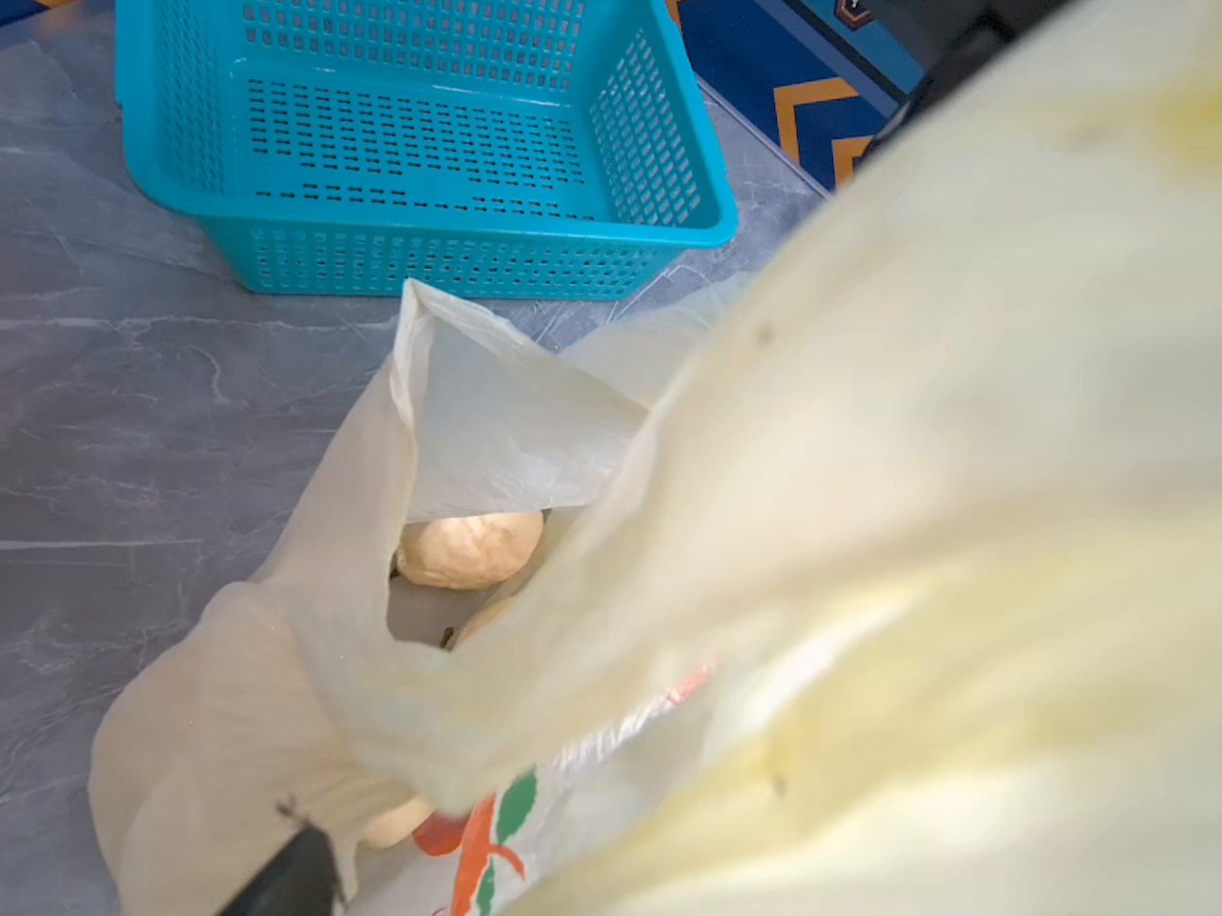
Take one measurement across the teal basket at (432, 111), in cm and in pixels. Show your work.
Actual size: about 35.5 cm
Edges: (124, 118), (706, 118)
Apparent size = 706 - 124 = 582 px
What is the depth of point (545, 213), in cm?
51.7
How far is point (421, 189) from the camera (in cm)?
48.5
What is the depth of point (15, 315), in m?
0.364
